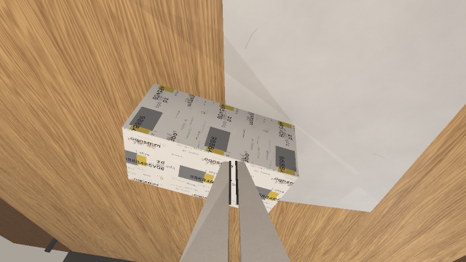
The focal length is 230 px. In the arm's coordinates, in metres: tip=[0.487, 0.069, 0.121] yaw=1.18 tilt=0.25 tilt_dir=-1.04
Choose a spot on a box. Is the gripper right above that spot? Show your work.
Box: at (202, 139)
Going straight down, the gripper lands at: (247, 85)
Error right in the image ≈ -0.034 m
Error up in the image ≈ -0.022 m
Image right, in the arm's axes = (cos(yaw), sin(yaw)) = (cos(1.18), sin(1.18)) = (0.381, 0.925)
Image up, in the arm's axes = (-sin(yaw), cos(yaw)) = (-0.925, 0.381)
Move = error right × image right + error up × image up = -0.034 × (0.381, 0.925) + (-0.022) × (-0.925, 0.381) = (0.007, -0.040) m
Target = tip + move = (0.487, 0.069) + (0.007, -0.040) = (0.494, 0.029) m
Length of the move = √(0.007² + (-0.040)²) = 0.041 m
Lined up (within 0.02 m)? 0.041 ≥ 0.02, so no
